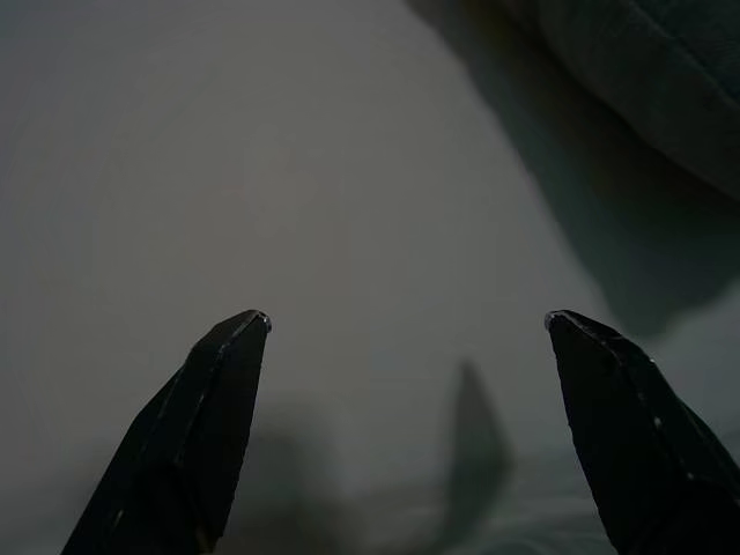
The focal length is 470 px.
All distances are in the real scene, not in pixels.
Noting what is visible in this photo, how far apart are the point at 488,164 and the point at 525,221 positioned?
0.030 metres

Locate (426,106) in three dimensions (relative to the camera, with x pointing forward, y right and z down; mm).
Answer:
(205, 23, -74)

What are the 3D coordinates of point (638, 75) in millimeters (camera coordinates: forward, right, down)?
(136, 77, -59)

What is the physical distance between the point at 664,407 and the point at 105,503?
0.079 m

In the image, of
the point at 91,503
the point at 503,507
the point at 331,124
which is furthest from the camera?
the point at 331,124

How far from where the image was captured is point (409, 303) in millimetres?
153

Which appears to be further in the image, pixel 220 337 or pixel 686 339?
pixel 686 339

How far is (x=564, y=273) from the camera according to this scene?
15.9 cm

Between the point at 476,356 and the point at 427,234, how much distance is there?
0.047 metres

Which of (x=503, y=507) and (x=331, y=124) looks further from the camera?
(x=331, y=124)

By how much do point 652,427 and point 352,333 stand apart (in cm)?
9.4

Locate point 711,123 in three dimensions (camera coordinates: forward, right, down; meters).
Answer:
(0.120, 0.087, -0.040)

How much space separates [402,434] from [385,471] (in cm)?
1.2

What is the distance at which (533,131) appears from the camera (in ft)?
0.632

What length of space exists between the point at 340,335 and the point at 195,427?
81 mm

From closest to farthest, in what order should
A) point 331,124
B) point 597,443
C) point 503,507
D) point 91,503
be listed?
point 91,503 < point 597,443 < point 503,507 < point 331,124

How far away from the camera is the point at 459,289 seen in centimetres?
15.5

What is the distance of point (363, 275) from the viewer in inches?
6.24

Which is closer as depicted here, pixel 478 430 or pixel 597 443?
pixel 597 443

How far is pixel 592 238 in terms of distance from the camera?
0.166m

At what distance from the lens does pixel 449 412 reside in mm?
141

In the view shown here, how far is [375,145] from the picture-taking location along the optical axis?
0.633ft

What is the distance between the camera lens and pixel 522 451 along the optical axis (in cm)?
13.7
